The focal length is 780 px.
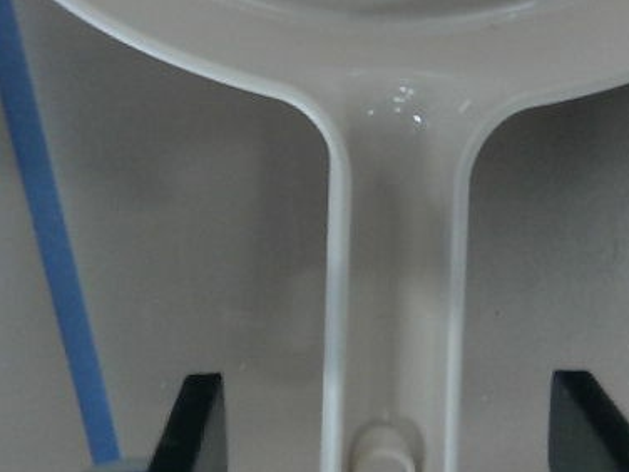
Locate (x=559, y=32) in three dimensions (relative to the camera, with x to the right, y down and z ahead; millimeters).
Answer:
(64, -53, 202)

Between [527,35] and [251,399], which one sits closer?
[527,35]

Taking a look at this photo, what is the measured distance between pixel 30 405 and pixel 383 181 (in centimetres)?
15.2

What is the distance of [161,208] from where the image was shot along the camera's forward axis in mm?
240

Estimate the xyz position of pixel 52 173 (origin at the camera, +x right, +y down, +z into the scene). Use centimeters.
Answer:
(-7.8, -1.9, 23.6)

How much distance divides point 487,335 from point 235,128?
0.107 meters

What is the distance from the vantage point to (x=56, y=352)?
0.844ft

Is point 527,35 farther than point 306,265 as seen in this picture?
No

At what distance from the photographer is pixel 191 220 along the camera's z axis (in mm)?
242

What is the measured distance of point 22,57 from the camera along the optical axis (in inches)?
8.79

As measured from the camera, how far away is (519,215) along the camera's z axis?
9.61 inches

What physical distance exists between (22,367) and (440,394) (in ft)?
0.467

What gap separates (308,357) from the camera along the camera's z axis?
260 millimetres

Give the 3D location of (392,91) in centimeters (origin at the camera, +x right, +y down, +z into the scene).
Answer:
(1.8, -3.4, 18.4)

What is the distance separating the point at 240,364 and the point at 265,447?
3.4cm

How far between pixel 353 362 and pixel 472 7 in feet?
0.344

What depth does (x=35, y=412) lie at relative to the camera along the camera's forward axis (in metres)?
0.265

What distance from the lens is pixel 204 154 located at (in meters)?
0.235

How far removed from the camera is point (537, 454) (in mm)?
276

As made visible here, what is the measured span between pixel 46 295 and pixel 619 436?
0.605ft

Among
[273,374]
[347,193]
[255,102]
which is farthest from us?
[273,374]

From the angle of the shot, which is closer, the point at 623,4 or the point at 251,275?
the point at 623,4

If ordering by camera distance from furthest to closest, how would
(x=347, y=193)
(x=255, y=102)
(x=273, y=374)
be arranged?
(x=273, y=374)
(x=255, y=102)
(x=347, y=193)
